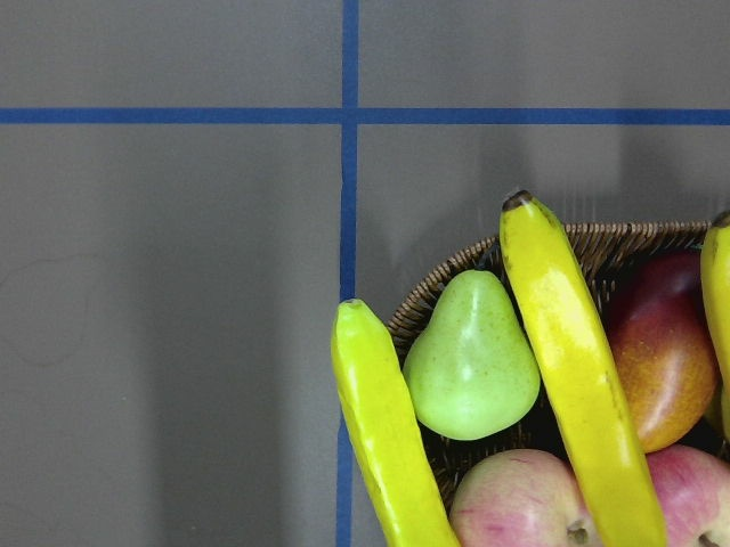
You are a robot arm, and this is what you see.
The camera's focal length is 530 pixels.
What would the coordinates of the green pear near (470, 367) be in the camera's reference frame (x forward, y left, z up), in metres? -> (0.272, -0.054, -0.050)
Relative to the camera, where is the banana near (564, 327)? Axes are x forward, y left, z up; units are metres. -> (0.269, -0.101, -0.029)
